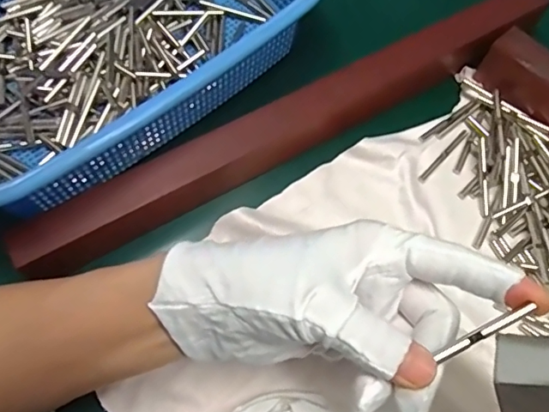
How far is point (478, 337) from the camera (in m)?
0.190
